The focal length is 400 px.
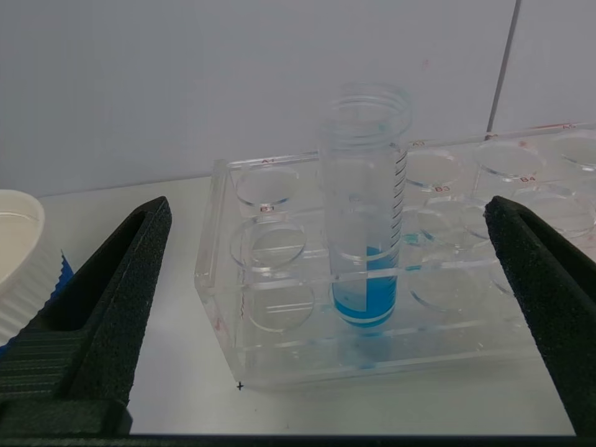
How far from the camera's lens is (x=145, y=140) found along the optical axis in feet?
0.99

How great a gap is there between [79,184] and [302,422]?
10.28 inches

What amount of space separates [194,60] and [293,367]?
0.658 ft

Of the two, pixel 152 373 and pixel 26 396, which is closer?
pixel 26 396

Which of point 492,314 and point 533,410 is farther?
point 492,314

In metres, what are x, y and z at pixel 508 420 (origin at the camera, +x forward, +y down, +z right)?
(0.172, 0.085, 0.090)

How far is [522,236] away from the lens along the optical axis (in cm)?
10.1

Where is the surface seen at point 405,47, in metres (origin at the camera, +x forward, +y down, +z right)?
(0.264, -0.117, 0.071)

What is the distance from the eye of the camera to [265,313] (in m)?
0.21

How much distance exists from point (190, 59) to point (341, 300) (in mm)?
188

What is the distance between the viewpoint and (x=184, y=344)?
0.22 m

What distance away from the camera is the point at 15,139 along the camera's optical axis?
29.3 centimetres

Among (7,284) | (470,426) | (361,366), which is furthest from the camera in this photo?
(361,366)

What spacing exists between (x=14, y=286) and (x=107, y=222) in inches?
6.52

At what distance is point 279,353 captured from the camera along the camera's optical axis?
0.661 feet

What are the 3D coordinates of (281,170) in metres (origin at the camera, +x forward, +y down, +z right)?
(0.200, -0.027, -0.008)

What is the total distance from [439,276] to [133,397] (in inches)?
6.71

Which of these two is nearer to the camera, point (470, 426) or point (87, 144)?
point (470, 426)

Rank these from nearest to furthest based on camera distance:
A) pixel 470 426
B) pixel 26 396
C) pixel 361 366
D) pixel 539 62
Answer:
pixel 26 396
pixel 470 426
pixel 361 366
pixel 539 62

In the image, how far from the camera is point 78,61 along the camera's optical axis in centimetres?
25.7

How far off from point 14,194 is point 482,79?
0.971ft

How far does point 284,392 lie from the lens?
193 millimetres

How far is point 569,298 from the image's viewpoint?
0.08 metres
